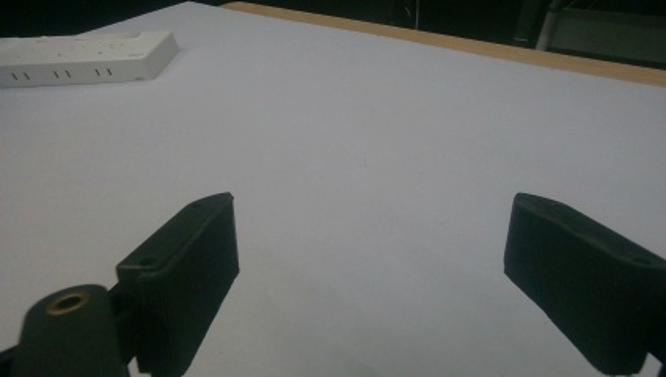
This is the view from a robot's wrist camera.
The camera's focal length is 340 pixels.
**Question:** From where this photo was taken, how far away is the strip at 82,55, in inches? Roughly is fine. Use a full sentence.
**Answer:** The distance from the camera to the strip at 82,55 is 14 inches.

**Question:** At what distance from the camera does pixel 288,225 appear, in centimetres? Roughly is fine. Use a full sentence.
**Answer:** Measured from the camera, pixel 288,225 is 21 centimetres away.

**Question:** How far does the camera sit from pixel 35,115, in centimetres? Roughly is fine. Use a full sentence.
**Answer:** The depth of pixel 35,115 is 32 centimetres.

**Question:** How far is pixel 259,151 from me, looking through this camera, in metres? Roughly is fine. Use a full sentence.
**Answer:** Pixel 259,151 lies at roughly 0.26 metres from the camera.

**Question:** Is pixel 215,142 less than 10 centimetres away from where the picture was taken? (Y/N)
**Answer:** N.

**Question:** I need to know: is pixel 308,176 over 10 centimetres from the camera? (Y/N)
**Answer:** Y.

